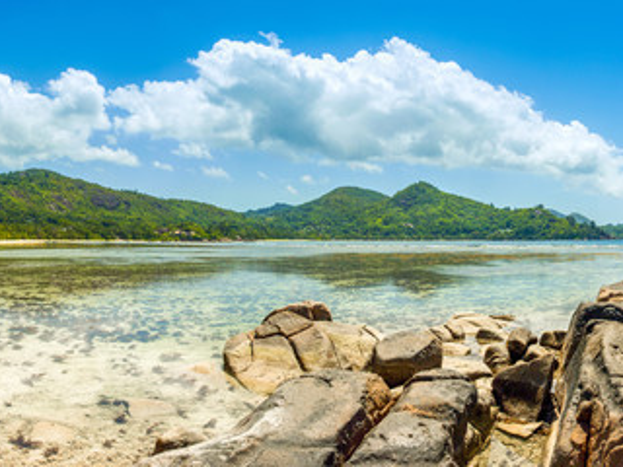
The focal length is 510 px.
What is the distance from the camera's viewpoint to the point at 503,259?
63797mm

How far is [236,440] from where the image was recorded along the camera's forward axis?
620 cm

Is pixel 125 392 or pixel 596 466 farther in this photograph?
pixel 125 392

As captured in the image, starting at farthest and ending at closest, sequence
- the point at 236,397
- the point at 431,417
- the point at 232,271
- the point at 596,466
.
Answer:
1. the point at 232,271
2. the point at 236,397
3. the point at 431,417
4. the point at 596,466

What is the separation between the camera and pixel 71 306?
73.5ft

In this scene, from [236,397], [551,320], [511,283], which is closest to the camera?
[236,397]

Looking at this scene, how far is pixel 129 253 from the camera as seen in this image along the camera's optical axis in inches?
3223

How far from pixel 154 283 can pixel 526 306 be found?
22433 millimetres

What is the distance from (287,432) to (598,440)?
12.5 feet

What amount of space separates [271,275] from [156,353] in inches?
1032

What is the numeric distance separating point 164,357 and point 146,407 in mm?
3977

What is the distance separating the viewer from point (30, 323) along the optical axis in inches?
710

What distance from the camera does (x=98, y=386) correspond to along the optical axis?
11.0m

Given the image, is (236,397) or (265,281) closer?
(236,397)

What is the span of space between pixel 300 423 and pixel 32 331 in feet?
43.8

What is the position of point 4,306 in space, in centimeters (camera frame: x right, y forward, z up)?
(-1281, 2217, -308)

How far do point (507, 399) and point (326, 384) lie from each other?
12.5 feet

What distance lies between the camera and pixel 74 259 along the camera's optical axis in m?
60.8

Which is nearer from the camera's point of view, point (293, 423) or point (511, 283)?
point (293, 423)

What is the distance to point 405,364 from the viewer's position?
1053 cm

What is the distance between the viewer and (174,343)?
15285 millimetres

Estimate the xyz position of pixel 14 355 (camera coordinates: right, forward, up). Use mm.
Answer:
(-7601, 13573, -3142)

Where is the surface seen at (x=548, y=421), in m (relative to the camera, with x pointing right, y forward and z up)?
(4.24, 8.81, -3.36)
